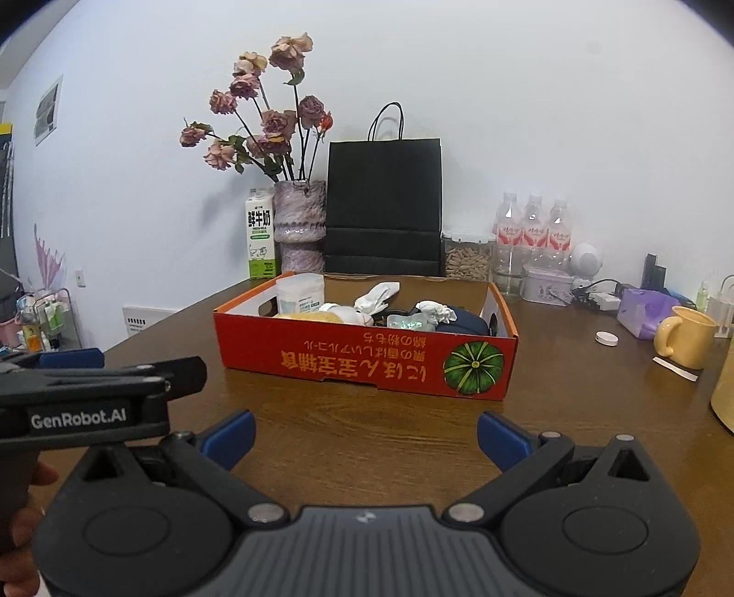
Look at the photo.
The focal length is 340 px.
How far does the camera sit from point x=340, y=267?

around 0.761 m

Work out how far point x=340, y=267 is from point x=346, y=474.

around 0.580 m

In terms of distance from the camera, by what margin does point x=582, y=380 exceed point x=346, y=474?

around 0.114 m

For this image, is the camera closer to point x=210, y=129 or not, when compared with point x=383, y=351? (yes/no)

no

